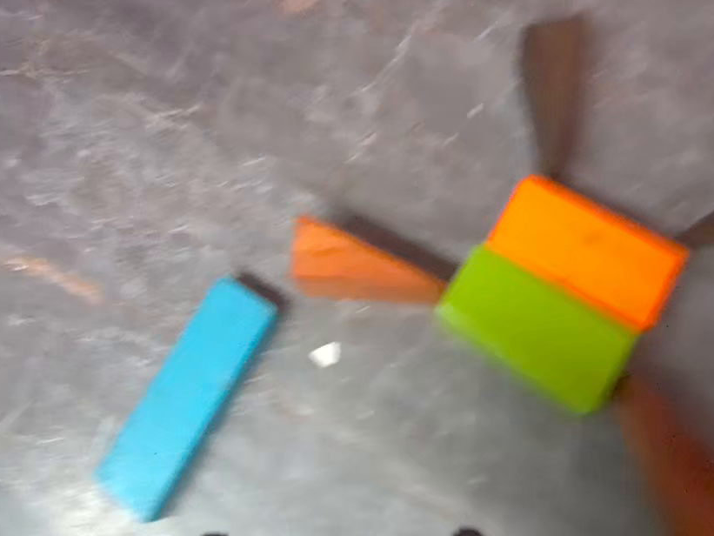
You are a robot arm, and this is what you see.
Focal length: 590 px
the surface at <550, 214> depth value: 8.6 inches.
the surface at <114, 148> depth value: 11.2 inches.
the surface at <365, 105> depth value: 10.7 inches.
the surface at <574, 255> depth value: 8.4 inches.
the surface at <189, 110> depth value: 11.2 inches.
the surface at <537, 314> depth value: 8.3 inches.
